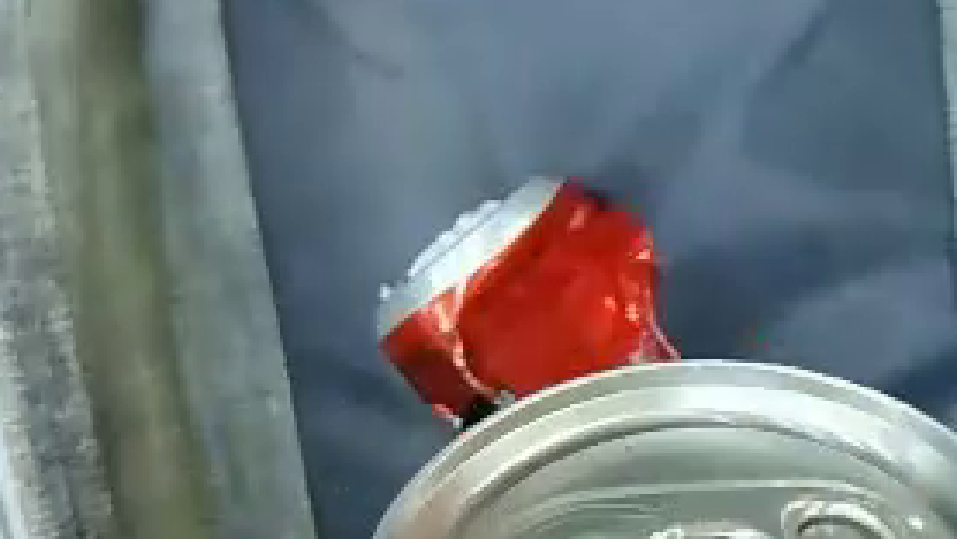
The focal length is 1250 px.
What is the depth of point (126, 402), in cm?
24.2
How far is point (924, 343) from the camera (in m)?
0.282
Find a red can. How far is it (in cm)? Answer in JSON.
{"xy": [530, 298], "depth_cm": 23.8}
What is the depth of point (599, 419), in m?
0.117
